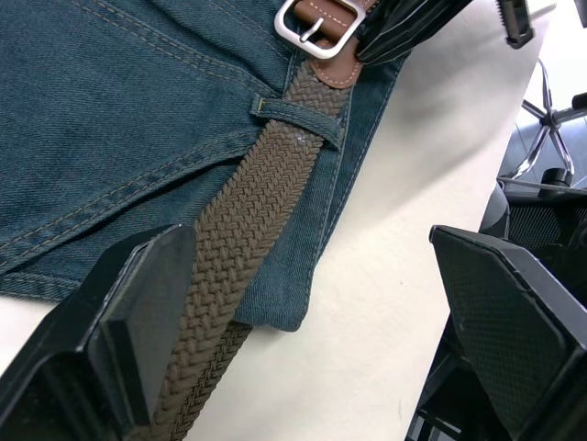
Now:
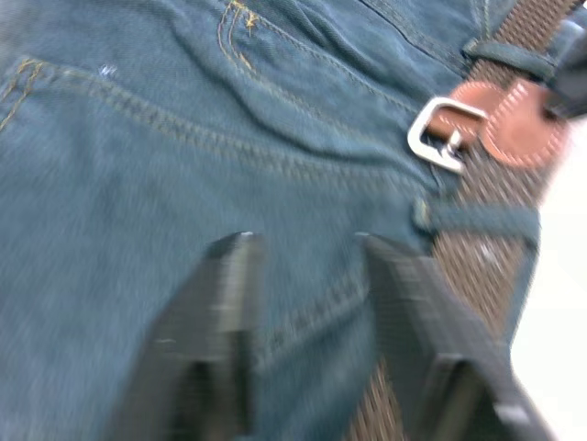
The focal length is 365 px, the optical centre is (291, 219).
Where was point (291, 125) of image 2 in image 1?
out of view
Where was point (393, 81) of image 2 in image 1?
out of view
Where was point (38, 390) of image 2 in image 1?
out of view
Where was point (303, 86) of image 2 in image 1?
out of view
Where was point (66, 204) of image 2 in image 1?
out of view
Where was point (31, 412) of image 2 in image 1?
out of view
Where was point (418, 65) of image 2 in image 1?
out of view
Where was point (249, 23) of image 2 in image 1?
out of view
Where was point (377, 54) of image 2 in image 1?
out of view
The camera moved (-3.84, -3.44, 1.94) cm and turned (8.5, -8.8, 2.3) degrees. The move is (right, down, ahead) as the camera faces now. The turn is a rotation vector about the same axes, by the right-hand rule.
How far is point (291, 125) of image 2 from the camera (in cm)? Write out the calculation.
Match in image 1: out of view, so can't triangulate
Depth ≈ 18.7 cm
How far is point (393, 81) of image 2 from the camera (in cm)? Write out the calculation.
Match in image 1: out of view, so can't triangulate
Depth ≈ 20.7 cm
